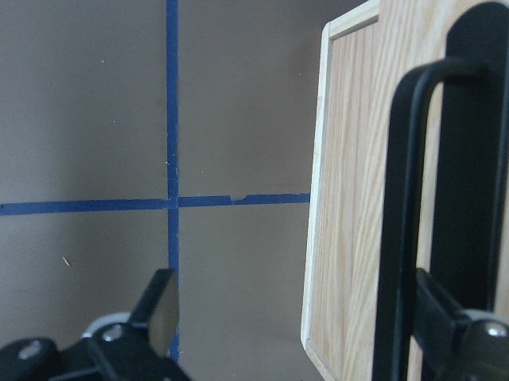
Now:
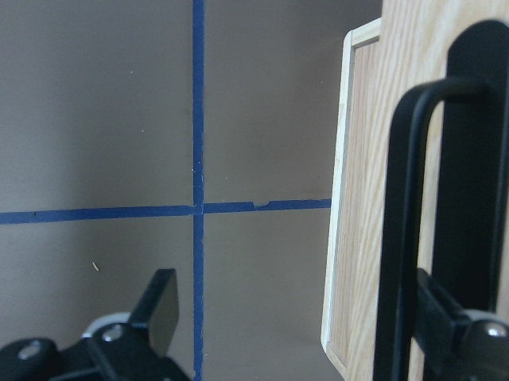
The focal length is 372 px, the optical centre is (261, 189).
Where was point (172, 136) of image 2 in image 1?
[146, 127]
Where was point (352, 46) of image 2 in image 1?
[330, 38]
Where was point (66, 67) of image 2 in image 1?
[34, 55]
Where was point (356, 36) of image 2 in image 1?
[333, 28]
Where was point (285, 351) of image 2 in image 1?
[264, 348]
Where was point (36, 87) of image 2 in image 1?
[3, 75]
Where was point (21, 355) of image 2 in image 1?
on the gripper
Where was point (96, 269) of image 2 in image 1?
[67, 264]
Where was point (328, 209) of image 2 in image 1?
[305, 203]
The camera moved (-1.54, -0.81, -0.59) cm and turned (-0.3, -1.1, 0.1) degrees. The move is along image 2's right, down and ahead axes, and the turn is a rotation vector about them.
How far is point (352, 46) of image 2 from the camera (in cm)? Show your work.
In image 1: (330, 38)
Lens distortion: small
Corrected for the turn = (330, 38) rotated by (0.3, 1.1, -0.1) degrees = (337, 35)
Parallax in x = 337 - 352 = -15 px
Pixels from centre = 337 - 261 = 76 px
Depth = (focal length · move right - pixels from centre · move ahead) / parallax = (372 · (-1.54) - 76 · (-0.59)) / (-15) = (-572.88 - (-44.84)) / (-15) = -528.04 / (-15) = 35.2 cm
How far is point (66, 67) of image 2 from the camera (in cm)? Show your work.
In image 1: (34, 55)
Lens distortion: small
Corrected for the turn = (34, 55) rotated by (0.3, 1.1, -0.1) degrees = (43, 55)
Parallax in x = 43 - 66 = -23 px
Pixels from centre = 43 - 261 = -218 px
Depth = (focal length · move right - pixels from centre · move ahead) / parallax = (372 · (-1.54) - (-218) · (-0.59)) / (-23) = (-572.88 - 128.62) / (-23) = -701.5 / (-23) = 30.5 cm
